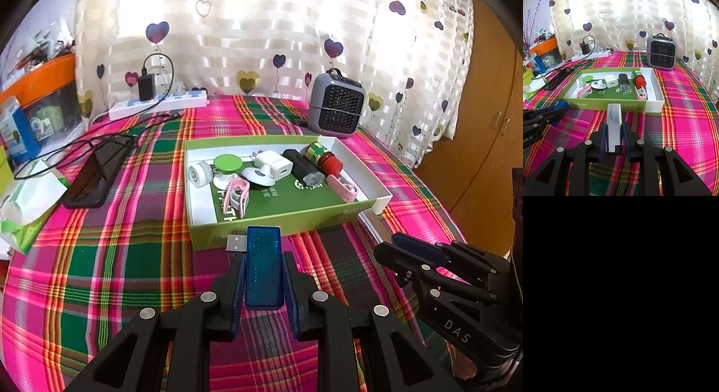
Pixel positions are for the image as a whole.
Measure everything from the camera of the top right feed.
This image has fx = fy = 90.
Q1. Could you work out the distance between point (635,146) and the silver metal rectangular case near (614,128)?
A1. 4.6 cm

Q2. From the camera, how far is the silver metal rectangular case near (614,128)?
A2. 11.4 cm

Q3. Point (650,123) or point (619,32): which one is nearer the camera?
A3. point (650,123)

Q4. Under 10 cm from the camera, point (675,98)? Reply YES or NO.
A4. NO

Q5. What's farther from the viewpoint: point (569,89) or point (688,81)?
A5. point (688,81)

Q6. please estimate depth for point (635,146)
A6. 7.4 cm

